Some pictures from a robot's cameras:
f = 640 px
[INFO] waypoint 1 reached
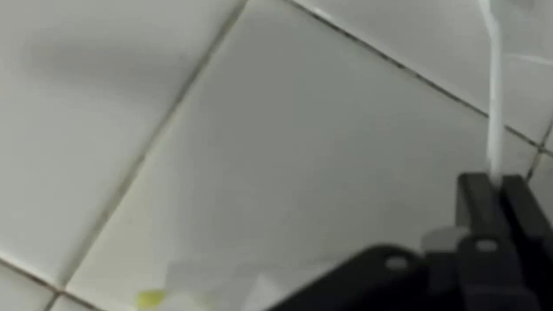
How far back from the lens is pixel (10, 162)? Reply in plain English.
In this image, the depth of pixel (10, 162) is roughly 19.9 cm.

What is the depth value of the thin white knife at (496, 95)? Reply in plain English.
Measured from the camera, the thin white knife at (496, 95) is 19.7 cm away.

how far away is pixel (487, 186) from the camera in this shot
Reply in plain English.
Pixel (487, 186) sits 15.3 cm from the camera.

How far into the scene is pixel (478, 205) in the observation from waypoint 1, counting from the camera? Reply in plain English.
The picture puts pixel (478, 205) in the observation from waypoint 1 at a depth of 14.3 cm.

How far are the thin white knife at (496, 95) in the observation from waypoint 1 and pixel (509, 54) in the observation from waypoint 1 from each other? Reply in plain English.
As the crow flies, the thin white knife at (496, 95) in the observation from waypoint 1 to pixel (509, 54) in the observation from waypoint 1 is 1.7 cm.

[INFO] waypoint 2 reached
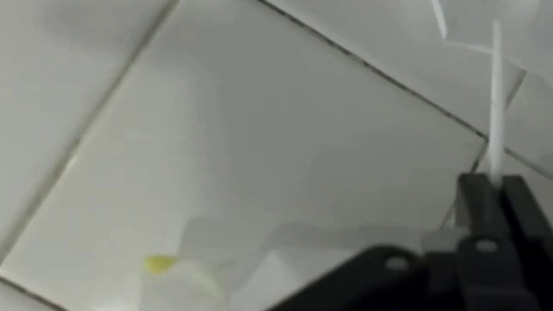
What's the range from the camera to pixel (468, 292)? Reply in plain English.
Along the camera's viewing axis, pixel (468, 292) is 10.2 cm out.

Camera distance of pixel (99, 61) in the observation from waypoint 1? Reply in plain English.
The range from the camera to pixel (99, 61) in the observation from waypoint 1 is 20.5 cm.

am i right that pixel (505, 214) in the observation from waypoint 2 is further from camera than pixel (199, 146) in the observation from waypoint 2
No

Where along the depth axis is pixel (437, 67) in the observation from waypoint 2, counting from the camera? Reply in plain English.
Along the camera's viewing axis, pixel (437, 67) in the observation from waypoint 2 is 21.1 cm out.

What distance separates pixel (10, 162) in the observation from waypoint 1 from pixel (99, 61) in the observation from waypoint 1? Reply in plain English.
Pixel (99, 61) in the observation from waypoint 1 lies at a distance from pixel (10, 162) in the observation from waypoint 1 of about 3.8 cm.

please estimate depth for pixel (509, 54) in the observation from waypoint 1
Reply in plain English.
Pixel (509, 54) in the observation from waypoint 1 lies at roughly 20.3 cm from the camera.

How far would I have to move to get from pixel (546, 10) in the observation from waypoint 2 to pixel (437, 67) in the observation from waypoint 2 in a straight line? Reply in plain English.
distance from pixel (546, 10) in the observation from waypoint 2 to pixel (437, 67) in the observation from waypoint 2 is roughly 4.2 cm

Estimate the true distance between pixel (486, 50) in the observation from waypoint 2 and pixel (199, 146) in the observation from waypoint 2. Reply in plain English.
The straight-line distance between pixel (486, 50) in the observation from waypoint 2 and pixel (199, 146) in the observation from waypoint 2 is 9.7 cm.

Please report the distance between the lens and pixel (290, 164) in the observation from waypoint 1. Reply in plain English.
The z-distance from the camera to pixel (290, 164) in the observation from waypoint 1 is 20.3 cm.

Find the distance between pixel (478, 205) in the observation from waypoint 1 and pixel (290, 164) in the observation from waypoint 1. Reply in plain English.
In the real scene, pixel (478, 205) in the observation from waypoint 1 and pixel (290, 164) in the observation from waypoint 1 are separated by 7.3 cm, point to point.

